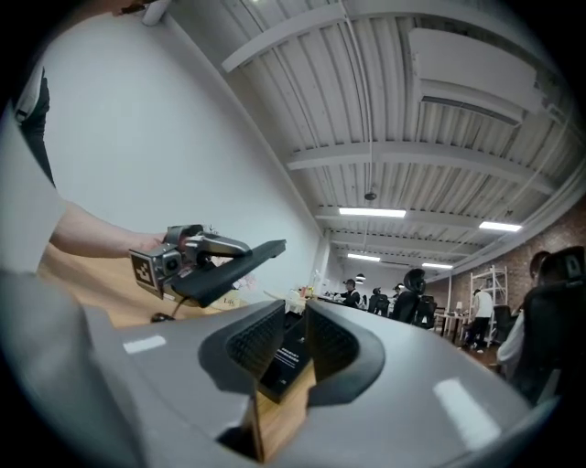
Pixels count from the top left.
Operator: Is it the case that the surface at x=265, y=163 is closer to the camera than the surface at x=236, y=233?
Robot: no
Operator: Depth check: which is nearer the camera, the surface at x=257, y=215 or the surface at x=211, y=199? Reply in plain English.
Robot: the surface at x=211, y=199
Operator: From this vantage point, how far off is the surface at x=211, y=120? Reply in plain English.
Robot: Roughly 1.16 m from the viewpoint.
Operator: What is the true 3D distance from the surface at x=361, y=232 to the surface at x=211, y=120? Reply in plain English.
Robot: My estimate is 4.90 m.
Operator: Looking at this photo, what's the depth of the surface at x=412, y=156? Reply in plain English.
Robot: Looks like 1.38 m.
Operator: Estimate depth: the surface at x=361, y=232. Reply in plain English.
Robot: Estimated at 4.56 m.
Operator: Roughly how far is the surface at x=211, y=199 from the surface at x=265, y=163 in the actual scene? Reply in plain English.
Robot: It comes to 1.08 m.
